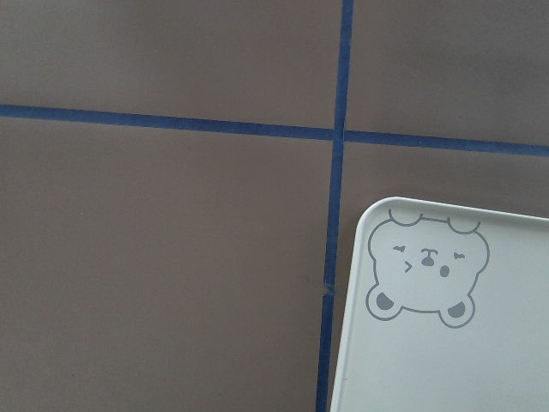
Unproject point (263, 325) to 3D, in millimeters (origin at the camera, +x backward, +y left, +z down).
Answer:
(-351, 10, 103)

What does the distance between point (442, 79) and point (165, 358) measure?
0.346 meters

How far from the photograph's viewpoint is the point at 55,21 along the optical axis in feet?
1.074

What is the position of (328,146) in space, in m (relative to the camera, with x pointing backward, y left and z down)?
(-0.350, -0.047, -0.054)

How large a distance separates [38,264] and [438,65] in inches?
15.20

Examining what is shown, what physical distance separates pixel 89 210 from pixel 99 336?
0.354ft

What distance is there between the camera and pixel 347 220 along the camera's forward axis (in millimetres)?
353

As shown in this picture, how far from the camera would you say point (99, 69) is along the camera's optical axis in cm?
33.2

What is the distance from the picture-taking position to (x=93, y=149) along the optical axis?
33.4 cm

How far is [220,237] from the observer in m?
0.345

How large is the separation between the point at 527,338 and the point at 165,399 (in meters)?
0.333

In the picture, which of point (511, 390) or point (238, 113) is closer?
point (238, 113)

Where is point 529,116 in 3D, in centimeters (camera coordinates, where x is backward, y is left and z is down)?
(-36.4, -23.3, -8.4)

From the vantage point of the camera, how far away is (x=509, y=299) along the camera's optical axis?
14.41 inches

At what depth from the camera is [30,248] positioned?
1.091 ft

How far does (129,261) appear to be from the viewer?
1.114 feet

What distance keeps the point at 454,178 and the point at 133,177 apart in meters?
0.282

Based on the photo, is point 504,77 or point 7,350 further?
point 504,77

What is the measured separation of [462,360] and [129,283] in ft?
1.001

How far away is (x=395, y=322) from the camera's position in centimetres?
35.7

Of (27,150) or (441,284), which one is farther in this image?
(441,284)
